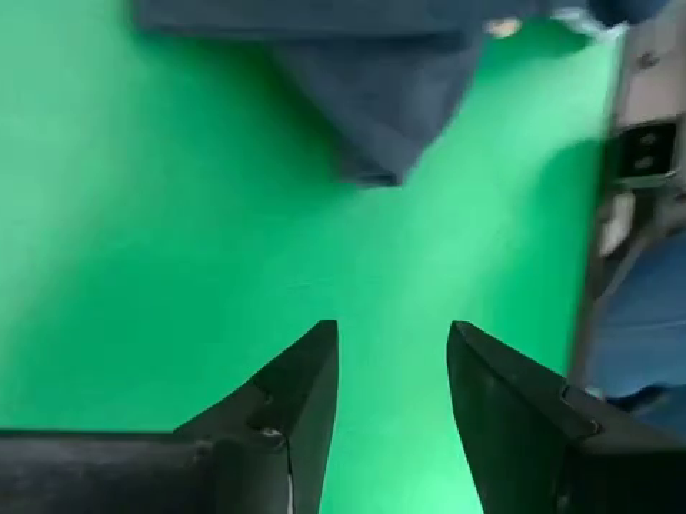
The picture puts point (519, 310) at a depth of 30.4 cm.
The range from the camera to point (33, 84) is 17.6 cm.
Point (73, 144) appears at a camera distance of 18.2 cm.
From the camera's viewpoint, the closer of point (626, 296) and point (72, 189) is point (72, 189).
